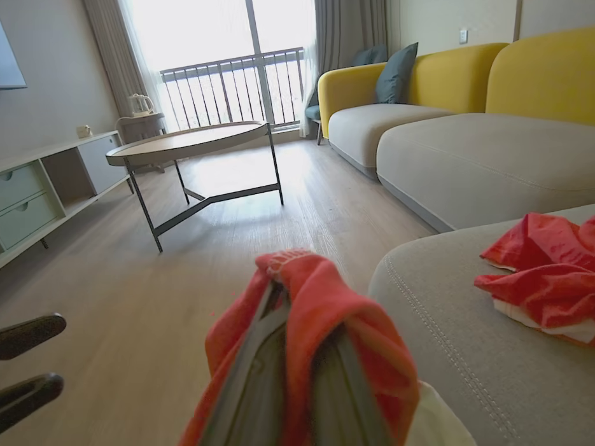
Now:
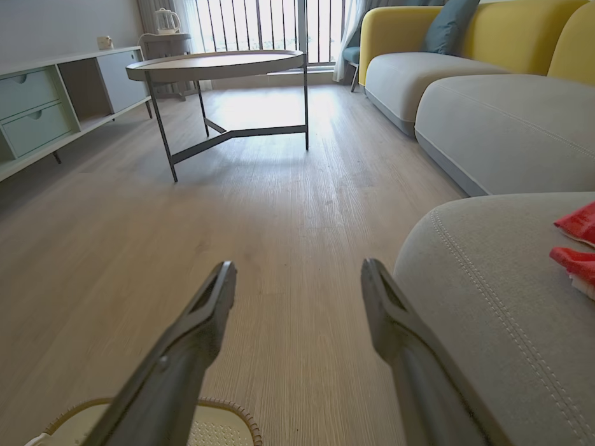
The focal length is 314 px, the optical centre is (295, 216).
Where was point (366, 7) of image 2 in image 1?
[320, 71]
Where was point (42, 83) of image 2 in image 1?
[27, 177]
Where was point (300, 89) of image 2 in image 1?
[269, 150]
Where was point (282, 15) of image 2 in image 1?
[245, 86]
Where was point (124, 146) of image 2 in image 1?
[108, 225]
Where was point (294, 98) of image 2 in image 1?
[265, 158]
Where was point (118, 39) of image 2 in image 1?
[96, 126]
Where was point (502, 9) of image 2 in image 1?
[436, 59]
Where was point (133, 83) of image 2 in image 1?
[113, 168]
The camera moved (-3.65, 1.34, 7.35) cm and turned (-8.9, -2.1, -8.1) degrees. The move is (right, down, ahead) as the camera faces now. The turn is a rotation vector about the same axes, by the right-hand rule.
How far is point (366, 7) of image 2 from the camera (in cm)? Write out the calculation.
Same point in image 1: (320, 71)
Lens distortion: small
With the camera's turn undone = (320, 71) rotated by (8.9, 2.1, 8.1) degrees = (360, 12)
Parallax in x = 360 - 366 = -6 px, too small to triangulate
Depth by eye ≈ 288.1 cm
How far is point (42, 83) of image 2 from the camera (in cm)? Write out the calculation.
Same point in image 1: (27, 177)
Lens distortion: too large to triangulate
Depth by eye ≈ 136.4 cm
